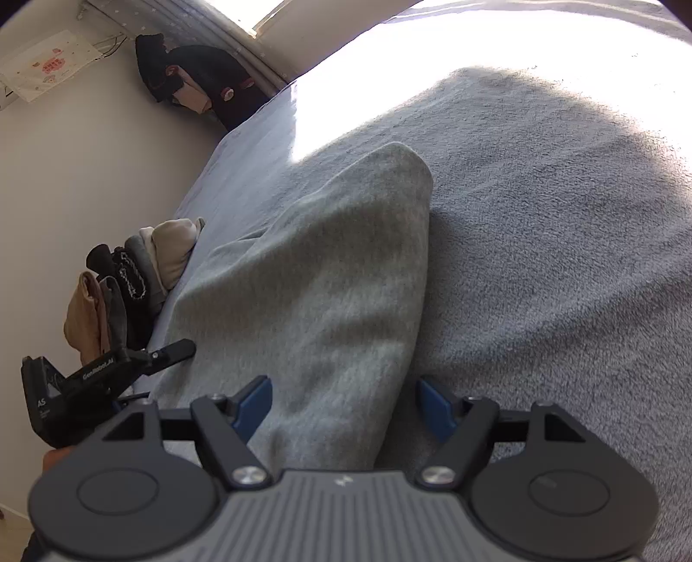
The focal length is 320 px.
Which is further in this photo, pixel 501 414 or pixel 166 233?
pixel 166 233

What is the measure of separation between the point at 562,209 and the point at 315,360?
15.7cm

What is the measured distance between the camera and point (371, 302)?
0.152 metres

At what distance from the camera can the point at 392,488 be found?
0.175ft

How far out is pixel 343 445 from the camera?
4.69 inches

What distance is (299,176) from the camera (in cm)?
42.6

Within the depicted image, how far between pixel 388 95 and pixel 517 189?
32.4 centimetres

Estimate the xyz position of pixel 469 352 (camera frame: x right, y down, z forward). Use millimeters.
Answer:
(59, 23, 142)

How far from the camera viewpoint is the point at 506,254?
0.158 meters

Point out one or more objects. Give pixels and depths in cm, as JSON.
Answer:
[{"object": "dark hanging garment", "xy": [203, 78], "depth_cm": 172.4}]

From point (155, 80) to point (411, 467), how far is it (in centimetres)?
270.5

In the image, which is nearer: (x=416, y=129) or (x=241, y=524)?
(x=241, y=524)

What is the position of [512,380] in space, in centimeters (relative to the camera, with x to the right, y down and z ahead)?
(7.1, 3.2, 12.0)

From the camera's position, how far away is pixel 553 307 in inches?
4.93

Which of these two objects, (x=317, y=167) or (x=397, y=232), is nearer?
(x=397, y=232)

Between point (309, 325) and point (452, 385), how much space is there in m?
0.078

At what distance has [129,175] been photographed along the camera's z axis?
60.60 inches

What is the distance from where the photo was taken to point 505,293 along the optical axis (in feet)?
0.484
